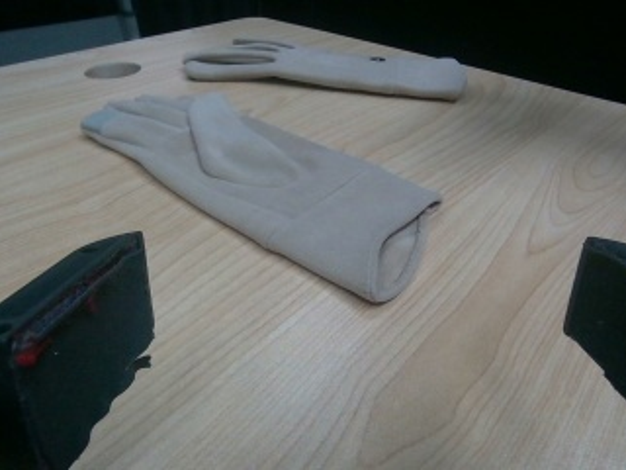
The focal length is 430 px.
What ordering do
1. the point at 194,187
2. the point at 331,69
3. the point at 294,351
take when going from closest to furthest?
the point at 294,351, the point at 194,187, the point at 331,69

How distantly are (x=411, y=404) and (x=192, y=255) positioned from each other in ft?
0.375

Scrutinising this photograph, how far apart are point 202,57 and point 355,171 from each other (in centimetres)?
21.7

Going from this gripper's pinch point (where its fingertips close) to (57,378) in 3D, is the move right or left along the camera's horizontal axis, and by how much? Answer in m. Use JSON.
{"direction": "left", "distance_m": 0.048}

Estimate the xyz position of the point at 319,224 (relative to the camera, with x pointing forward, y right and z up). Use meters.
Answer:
(0.213, 0.003, 0.005)

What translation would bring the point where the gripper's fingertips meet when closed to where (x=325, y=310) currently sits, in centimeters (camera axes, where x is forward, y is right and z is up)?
(5.7, -0.6, -2.3)

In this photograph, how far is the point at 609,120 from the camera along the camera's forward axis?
1.035ft

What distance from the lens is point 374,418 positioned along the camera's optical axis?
0.135 m

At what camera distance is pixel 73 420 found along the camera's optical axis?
2.51 inches

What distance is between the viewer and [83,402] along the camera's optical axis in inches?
2.60

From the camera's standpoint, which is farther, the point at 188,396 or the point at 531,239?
the point at 531,239

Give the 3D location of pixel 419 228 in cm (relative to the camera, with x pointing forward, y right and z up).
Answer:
(21.0, 5.3, 0.3)

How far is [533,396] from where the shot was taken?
141 millimetres

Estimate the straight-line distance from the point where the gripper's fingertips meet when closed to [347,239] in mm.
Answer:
90

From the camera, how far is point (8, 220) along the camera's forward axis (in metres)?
0.215

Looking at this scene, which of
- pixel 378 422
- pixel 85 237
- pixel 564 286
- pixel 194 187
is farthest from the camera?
pixel 194 187

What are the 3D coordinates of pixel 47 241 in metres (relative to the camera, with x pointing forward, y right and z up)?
(0.202, -0.126, -0.003)

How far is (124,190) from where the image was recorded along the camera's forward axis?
0.237 metres

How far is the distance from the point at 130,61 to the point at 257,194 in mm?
286

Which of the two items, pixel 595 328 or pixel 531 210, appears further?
pixel 531 210

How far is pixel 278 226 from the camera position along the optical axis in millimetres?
212

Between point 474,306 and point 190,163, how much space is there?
18.2cm

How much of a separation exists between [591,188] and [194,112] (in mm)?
247

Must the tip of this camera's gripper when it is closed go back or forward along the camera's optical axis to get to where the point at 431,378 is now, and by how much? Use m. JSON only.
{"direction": "forward", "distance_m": 0.033}

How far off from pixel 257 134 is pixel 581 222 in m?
0.194

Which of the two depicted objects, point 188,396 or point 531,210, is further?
point 531,210

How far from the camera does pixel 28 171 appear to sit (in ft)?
0.832
